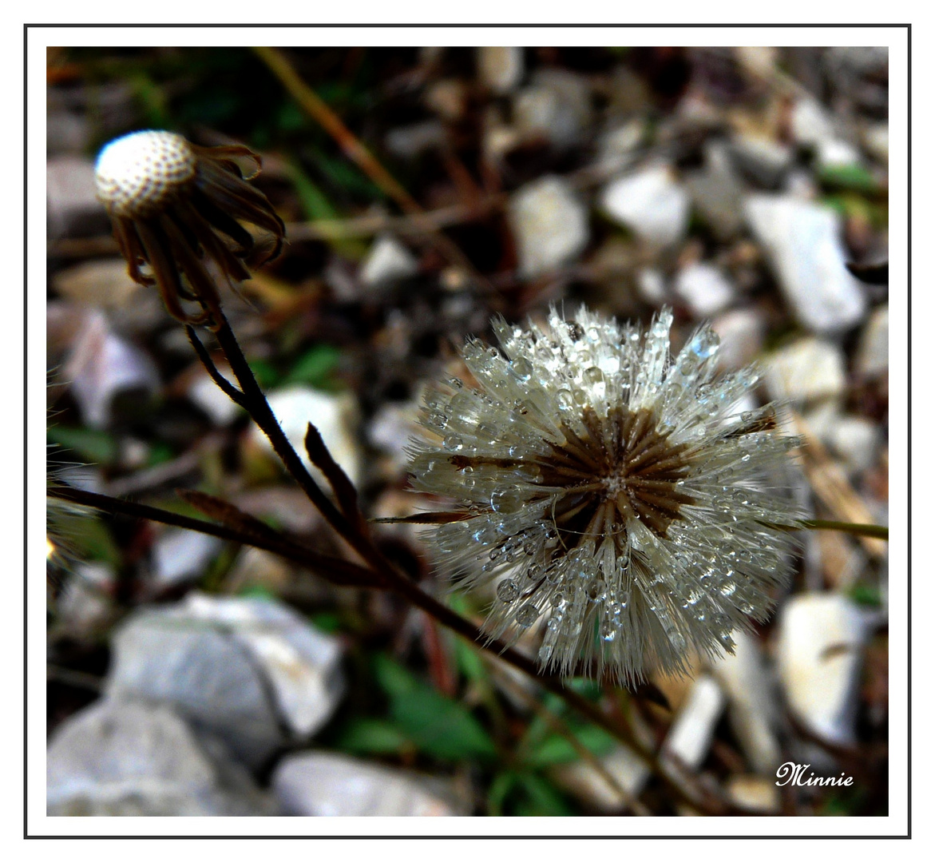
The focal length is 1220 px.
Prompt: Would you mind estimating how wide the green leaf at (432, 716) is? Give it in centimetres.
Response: 0.6 cm

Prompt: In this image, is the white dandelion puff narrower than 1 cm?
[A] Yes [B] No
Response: [B]

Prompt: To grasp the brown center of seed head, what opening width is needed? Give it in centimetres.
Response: 1.0 cm

